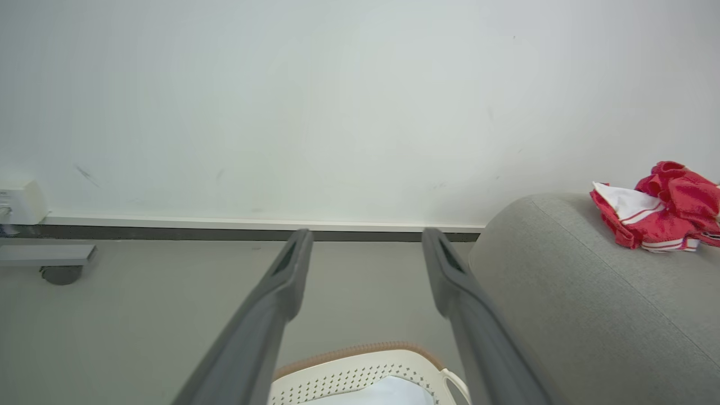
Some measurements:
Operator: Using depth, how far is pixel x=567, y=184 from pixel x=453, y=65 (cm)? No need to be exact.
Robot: ~63cm
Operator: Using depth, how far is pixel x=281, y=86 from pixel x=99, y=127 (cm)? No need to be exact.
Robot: ~37cm
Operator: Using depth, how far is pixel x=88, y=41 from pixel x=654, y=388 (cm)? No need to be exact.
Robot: ~101cm
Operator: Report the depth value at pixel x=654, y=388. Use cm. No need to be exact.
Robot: Looks like 33cm.
